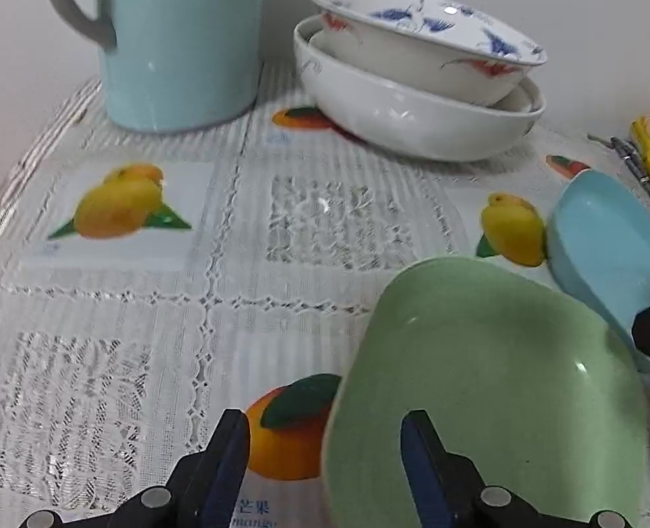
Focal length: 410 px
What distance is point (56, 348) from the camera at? Depth: 15.2 centimeters.
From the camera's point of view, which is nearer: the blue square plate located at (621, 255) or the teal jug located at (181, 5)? Going with the teal jug.
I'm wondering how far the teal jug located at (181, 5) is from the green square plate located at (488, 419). Straight line: 28.5 centimeters.
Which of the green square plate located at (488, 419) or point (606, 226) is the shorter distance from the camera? Looks like the green square plate located at (488, 419).
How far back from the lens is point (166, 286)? I'd estimate 18.2 centimeters.
